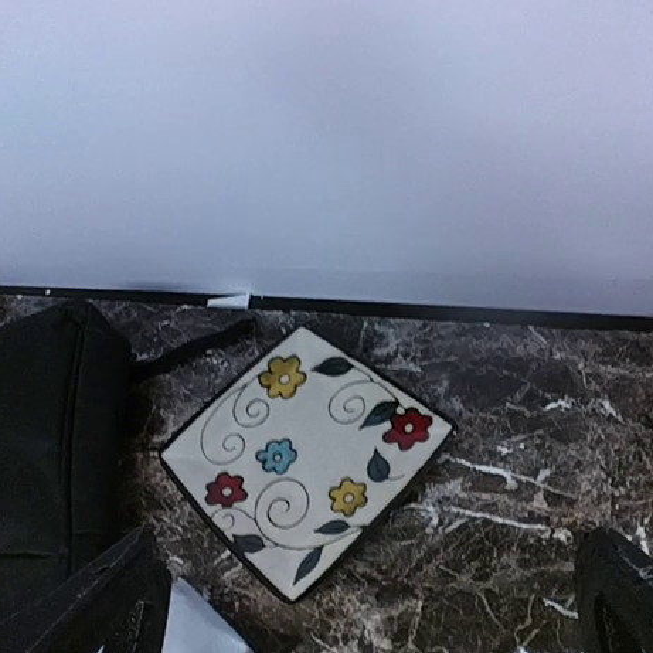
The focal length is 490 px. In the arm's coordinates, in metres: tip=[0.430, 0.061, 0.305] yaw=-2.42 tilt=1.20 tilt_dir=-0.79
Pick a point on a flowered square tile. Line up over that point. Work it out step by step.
Flowered square tile: pixel (302, 452)
Going straight down, the gripper lands at: (432, 648)
Gap right in the picture ≈ -0.108 m
Gap up in the picture ≈ 0.175 m
Picture right, in the arm's axes = (cos(yaw), sin(yaw)) = (cos(-2.42), sin(-2.42)) = (-0.751, -0.661)
Picture up, in the arm's axes = (-sin(yaw), cos(yaw)) = (0.661, -0.751)
Move = gap right × picture right + gap up × picture up = -0.108 × (-0.751, -0.661) + 0.175 × (0.661, -0.751) = (0.197, -0.060) m
Target = tip + move = (0.430, 0.061) + (0.197, -0.060) = (0.627, 0.001) m
Length of the move = √(0.197² + (-0.060)²) = 0.206 m
Lined up before the move (within 0.02 m)? 0.206 ≥ 0.02, so no
